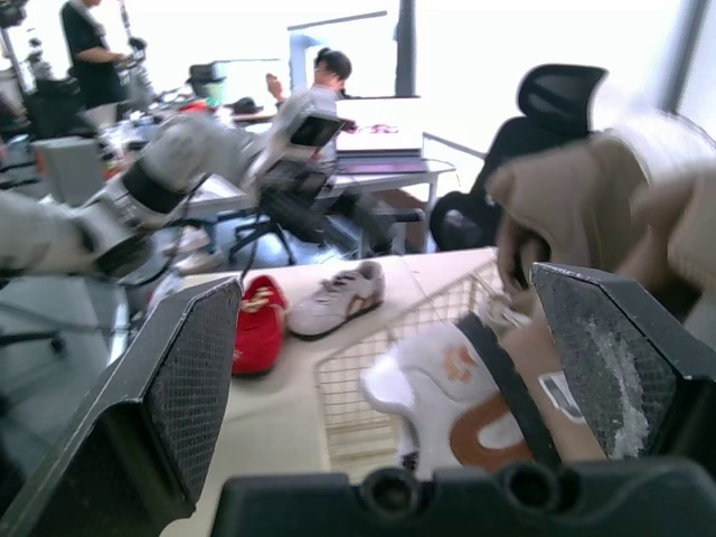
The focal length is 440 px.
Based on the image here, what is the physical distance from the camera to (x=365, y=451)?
0.422 meters

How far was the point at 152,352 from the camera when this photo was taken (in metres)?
0.066

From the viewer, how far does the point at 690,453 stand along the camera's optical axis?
0.200 ft

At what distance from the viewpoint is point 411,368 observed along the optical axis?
0.207m

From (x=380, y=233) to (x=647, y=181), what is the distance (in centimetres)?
20.6

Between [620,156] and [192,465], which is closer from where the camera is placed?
[192,465]

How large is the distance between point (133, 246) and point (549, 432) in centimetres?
41.8

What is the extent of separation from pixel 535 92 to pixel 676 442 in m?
1.168

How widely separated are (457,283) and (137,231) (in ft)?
1.055

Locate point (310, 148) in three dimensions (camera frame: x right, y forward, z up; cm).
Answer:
(-4.2, 38.3, 10.4)

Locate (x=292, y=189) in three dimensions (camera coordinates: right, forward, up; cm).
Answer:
(-5.7, 38.0, 6.7)

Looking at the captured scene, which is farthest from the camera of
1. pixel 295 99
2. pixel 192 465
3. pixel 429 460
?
pixel 295 99

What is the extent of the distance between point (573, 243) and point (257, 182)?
25.4 cm

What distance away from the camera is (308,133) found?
370mm

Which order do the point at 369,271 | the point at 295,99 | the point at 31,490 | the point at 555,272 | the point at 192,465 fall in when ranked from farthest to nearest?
the point at 369,271, the point at 295,99, the point at 555,272, the point at 192,465, the point at 31,490

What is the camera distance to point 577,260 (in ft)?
0.779

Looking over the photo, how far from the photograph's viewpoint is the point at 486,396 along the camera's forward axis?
189 mm

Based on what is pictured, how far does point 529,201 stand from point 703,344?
0.190 metres

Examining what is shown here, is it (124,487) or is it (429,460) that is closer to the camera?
(124,487)

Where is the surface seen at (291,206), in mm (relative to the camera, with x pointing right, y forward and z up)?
(-57, 371, 51)

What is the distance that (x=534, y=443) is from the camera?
7.19 inches

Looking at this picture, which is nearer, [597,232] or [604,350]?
[604,350]

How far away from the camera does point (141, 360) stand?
0.065 meters
